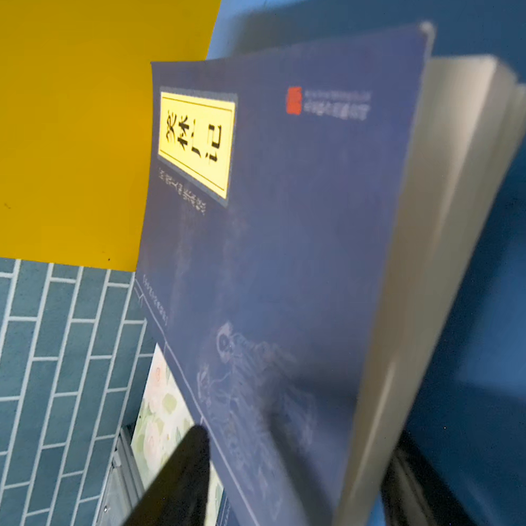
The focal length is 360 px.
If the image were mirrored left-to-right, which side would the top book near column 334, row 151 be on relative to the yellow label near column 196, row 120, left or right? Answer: left
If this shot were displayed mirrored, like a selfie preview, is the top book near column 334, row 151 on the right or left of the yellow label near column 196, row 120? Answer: left
